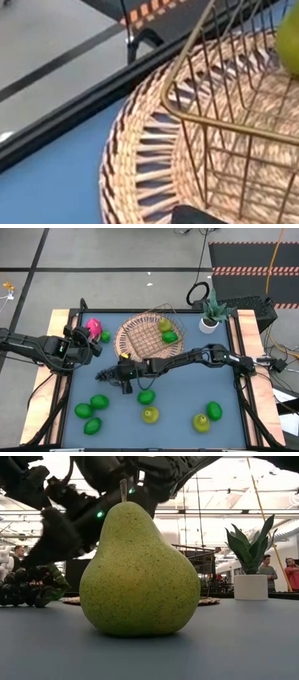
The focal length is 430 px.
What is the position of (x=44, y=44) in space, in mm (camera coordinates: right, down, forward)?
(-504, -326, 2063)

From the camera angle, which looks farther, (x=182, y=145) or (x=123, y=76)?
(x=123, y=76)

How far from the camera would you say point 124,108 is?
1.496 ft

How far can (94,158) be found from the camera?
42.0 cm

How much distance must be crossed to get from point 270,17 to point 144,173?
0.24m

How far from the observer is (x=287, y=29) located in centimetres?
44.5

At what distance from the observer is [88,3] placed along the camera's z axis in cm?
224.6

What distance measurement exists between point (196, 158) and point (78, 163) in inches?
4.33

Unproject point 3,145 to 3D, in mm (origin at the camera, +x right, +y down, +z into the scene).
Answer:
(-147, 33, 418)

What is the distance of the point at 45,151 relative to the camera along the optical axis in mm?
430

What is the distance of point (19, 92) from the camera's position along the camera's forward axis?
1.83 m

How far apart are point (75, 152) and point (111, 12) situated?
180.4cm

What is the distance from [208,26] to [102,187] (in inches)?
9.51

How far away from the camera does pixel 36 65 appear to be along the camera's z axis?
1949 mm

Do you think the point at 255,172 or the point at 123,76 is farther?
the point at 123,76

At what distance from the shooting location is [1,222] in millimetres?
369

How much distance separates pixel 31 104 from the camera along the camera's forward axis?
1762 millimetres

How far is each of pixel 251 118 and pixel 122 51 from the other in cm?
155.3

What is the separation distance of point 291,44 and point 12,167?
28.7cm

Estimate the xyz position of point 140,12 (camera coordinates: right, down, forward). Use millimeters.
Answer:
(-52, -450, 2069)
